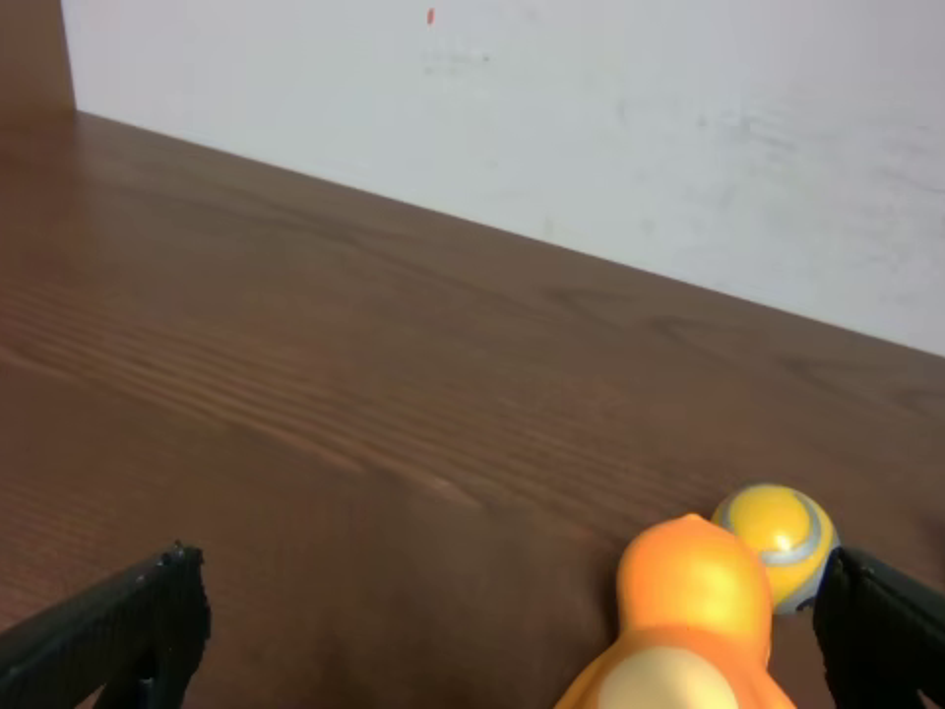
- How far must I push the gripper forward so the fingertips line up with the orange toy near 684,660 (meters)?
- Approximately 0.068 m
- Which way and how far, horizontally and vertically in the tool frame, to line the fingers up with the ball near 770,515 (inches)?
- 4.7 in to the right, 4.6 in down
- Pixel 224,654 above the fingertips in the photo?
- No
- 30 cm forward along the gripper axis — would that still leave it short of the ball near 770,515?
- No
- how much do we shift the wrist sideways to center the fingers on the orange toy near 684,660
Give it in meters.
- 0.058 m to the right
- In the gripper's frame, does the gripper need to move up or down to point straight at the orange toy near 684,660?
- Down
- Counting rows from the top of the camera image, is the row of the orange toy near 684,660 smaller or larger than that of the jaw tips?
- Larger
